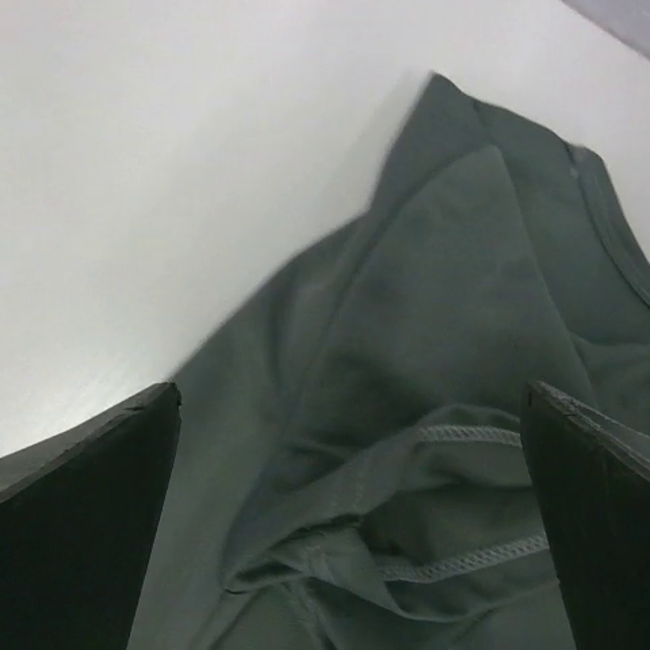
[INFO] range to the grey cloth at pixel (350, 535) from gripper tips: 3.5 in
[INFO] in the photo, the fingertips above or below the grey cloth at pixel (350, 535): above
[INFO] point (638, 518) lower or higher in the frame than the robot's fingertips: lower
